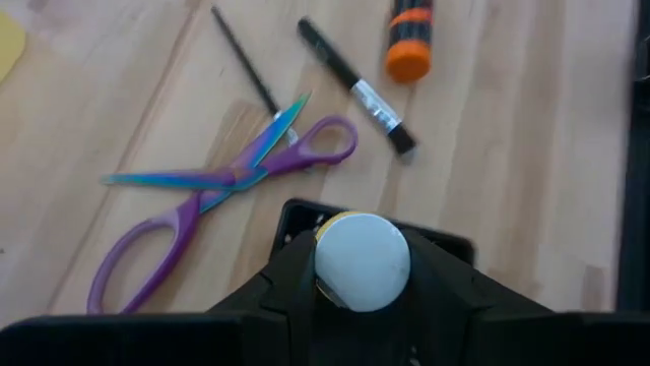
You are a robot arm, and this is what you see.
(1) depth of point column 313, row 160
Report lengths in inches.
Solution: 9.0in
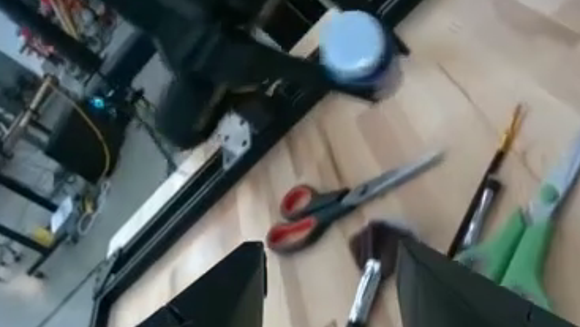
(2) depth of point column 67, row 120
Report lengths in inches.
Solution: 180.2in
